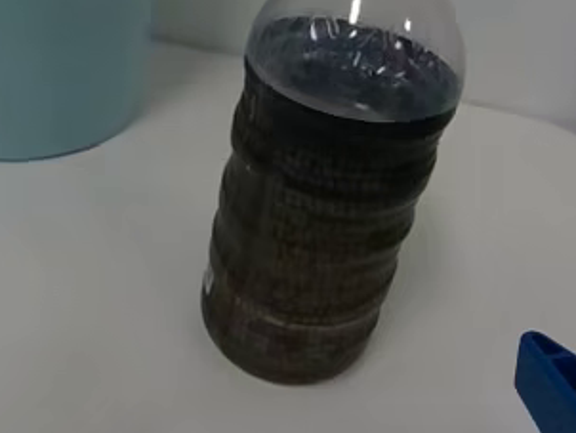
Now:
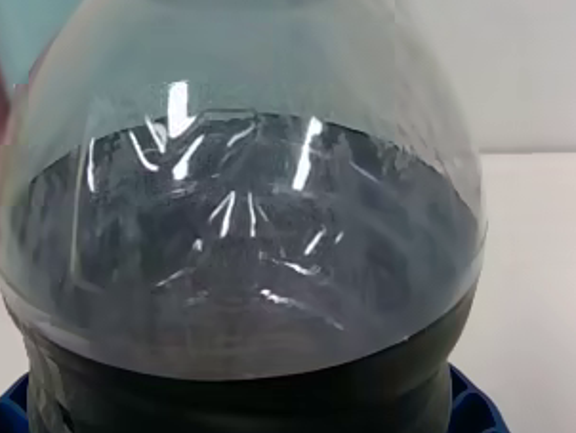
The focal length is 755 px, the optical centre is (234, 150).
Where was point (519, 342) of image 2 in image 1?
hidden
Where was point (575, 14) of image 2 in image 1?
out of view
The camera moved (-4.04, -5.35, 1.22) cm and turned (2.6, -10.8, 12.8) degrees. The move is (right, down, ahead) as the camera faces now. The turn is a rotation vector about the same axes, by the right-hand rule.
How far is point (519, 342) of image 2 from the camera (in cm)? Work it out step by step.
Match in image 1: hidden, so can't triangulate
Depth by eye ≈ 34.1 cm
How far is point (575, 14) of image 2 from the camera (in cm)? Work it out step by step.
Match in image 1: out of view, so can't triangulate
Depth by eye ≈ 42.3 cm
